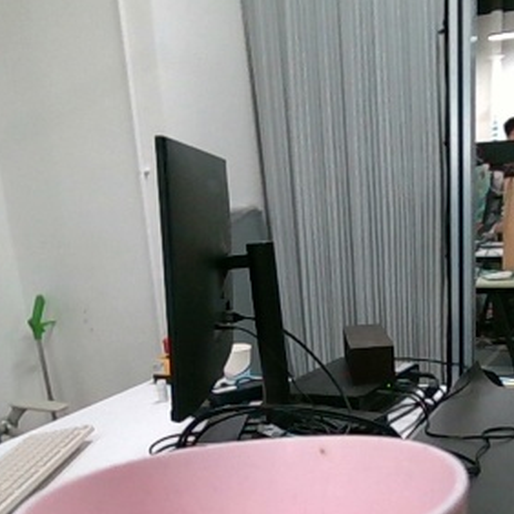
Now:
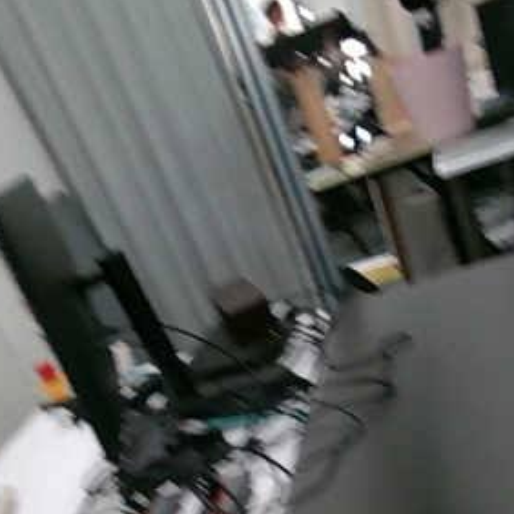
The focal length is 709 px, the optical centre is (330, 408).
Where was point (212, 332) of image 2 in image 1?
[333, 365]
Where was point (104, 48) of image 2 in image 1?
[344, 98]
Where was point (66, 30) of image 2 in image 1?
[318, 73]
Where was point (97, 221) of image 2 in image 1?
[278, 245]
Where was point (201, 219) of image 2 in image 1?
[370, 275]
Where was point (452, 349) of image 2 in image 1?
out of view
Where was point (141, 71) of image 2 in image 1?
[368, 128]
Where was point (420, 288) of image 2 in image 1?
out of view
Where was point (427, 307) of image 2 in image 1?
out of view
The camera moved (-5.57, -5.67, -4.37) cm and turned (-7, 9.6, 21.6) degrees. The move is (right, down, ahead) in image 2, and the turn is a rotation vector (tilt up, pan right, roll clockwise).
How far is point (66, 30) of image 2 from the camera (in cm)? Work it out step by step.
Match in image 1: (318, 73)
Lens distortion: too large to triangulate
Depth ≈ 230.3 cm
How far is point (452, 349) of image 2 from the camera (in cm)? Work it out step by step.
Match in image 1: out of view, so can't triangulate
Depth ≈ 111.5 cm
